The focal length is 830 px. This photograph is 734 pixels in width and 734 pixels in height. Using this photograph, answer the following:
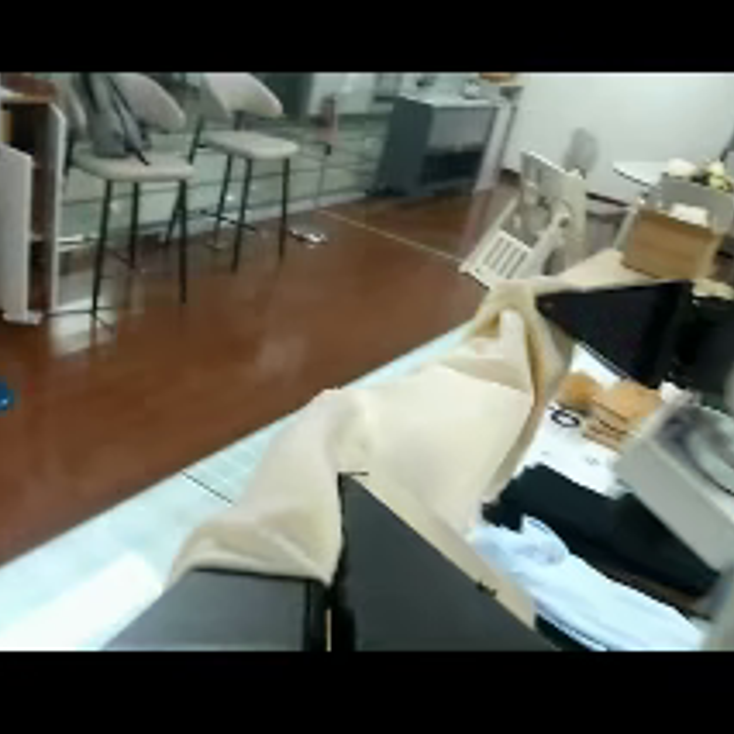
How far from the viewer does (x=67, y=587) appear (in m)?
0.99

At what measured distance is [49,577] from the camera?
99.8cm

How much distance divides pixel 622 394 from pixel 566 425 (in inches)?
6.64

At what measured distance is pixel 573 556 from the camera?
1.23m

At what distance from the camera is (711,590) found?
1222 millimetres

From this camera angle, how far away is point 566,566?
1194 mm

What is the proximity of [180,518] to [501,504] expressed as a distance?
514mm

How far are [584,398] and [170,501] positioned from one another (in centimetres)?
95.2

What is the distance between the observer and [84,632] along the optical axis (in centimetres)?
93.3

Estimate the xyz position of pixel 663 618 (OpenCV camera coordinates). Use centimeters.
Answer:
(41.0, 34.8, 115.5)

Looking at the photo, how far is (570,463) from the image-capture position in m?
1.56

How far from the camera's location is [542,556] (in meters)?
1.17

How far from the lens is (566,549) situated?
122.0 cm

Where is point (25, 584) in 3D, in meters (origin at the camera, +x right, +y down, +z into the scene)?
(-0.410, 0.262, 0.980)

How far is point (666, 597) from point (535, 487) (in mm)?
262

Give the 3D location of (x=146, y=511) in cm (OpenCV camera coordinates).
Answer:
(-31.1, 20.4, 115.5)
